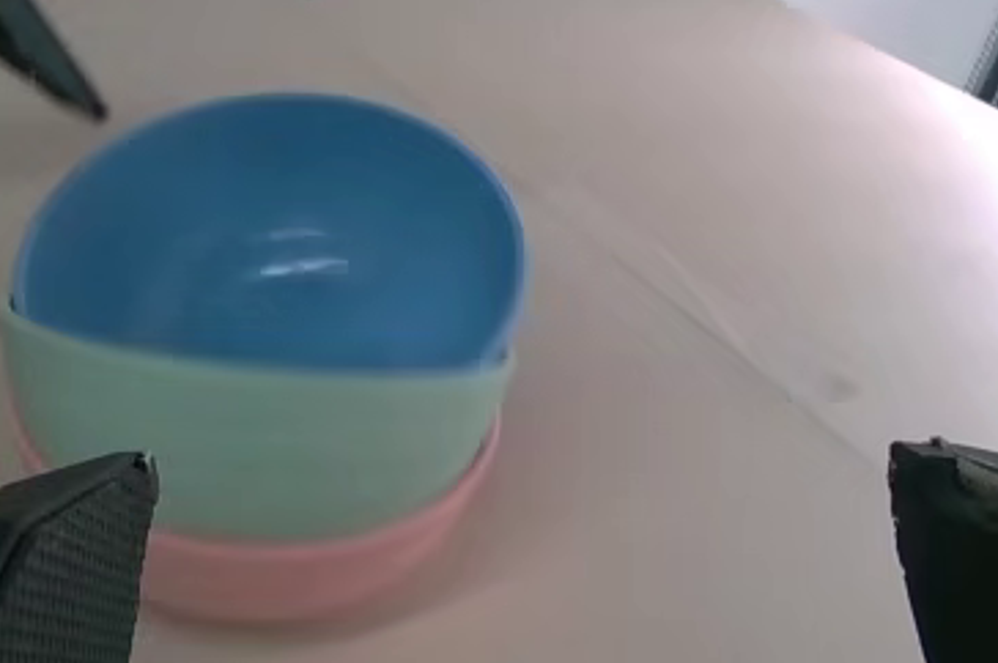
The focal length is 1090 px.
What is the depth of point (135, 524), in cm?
9.5
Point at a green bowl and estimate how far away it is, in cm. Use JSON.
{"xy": [330, 461], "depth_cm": 24.5}
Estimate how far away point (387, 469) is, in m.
0.254
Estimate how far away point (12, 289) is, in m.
0.263
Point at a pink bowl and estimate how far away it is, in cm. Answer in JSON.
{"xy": [201, 579], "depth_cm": 26.2}
